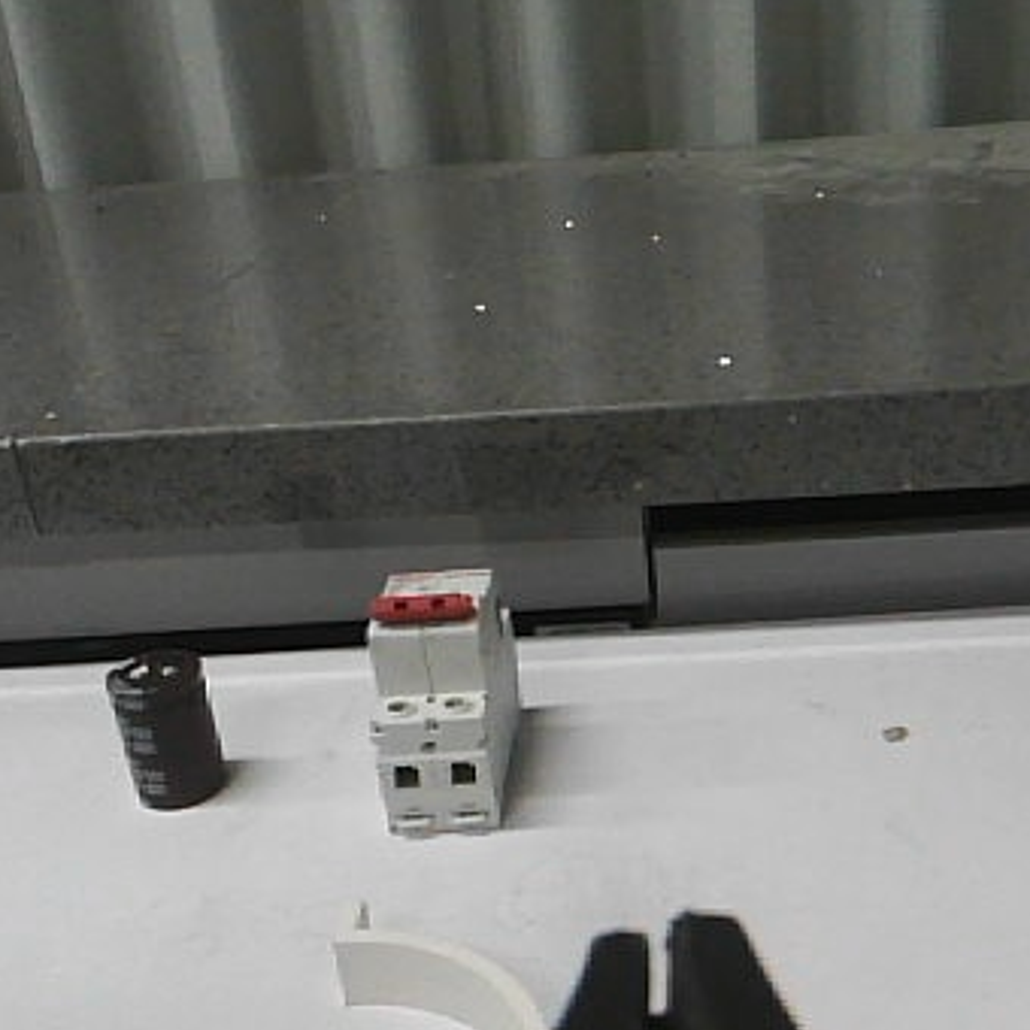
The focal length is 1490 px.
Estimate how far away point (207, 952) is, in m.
0.433
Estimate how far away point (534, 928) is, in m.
0.431
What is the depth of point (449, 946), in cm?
39.2
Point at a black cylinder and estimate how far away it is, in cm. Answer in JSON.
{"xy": [159, 695], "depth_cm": 48.3}
